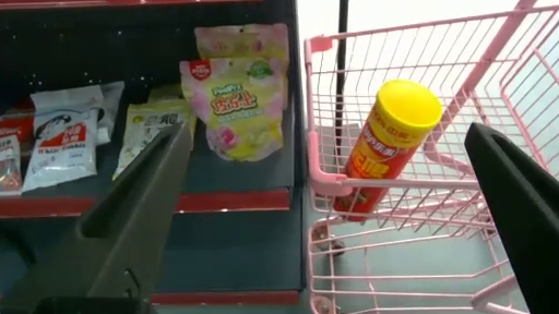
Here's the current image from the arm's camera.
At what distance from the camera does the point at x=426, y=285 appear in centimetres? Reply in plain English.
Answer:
Measured from the camera, the point at x=426, y=285 is 103.3 centimeters away.
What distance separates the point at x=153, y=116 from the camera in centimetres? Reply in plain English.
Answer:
From where the picture was taken, the point at x=153, y=116 is about 75.5 centimeters away.
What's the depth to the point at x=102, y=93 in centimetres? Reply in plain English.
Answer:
Looking through the camera, the point at x=102, y=93 is about 77.4 centimeters away.
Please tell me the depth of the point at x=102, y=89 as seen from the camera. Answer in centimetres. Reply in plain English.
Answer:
Measured from the camera, the point at x=102, y=89 is 79.9 centimeters away.
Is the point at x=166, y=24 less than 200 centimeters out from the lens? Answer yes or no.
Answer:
Yes.
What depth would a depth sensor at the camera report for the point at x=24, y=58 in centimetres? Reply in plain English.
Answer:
The distance between the lens and the point at x=24, y=58 is 79.7 centimeters.
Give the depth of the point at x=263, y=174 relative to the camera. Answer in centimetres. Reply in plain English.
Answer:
The point at x=263, y=174 appears at a camera distance of 67.7 centimeters.
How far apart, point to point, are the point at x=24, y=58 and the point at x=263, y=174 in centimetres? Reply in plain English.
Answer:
Going straight from the point at x=24, y=58 to the point at x=263, y=174 covers 59.1 centimeters.
